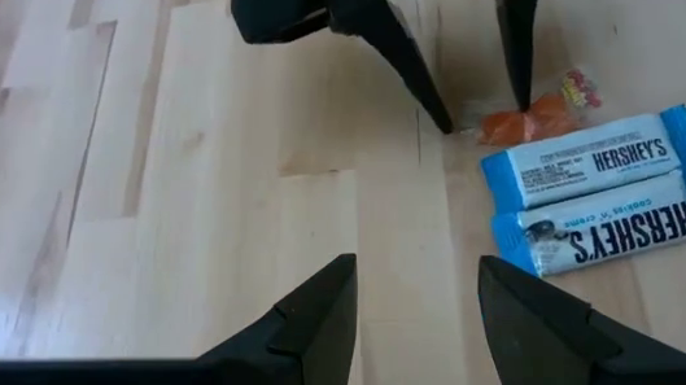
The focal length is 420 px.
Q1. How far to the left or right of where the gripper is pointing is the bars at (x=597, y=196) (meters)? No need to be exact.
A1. 0.08 meters to the right

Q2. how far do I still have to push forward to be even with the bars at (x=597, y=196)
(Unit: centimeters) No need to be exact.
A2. 8 centimeters

